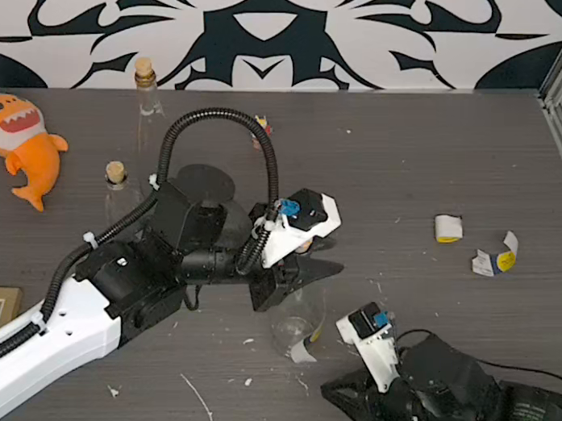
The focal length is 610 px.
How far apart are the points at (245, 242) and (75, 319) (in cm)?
19.1
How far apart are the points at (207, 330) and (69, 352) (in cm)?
45.5
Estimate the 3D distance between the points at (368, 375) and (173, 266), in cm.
28.3
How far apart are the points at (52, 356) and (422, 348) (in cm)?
36.3
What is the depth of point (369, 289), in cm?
97.5
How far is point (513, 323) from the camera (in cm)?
95.5
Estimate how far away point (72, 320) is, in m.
0.502
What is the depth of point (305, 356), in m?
0.797
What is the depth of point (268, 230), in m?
0.568
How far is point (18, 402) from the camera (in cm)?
47.8
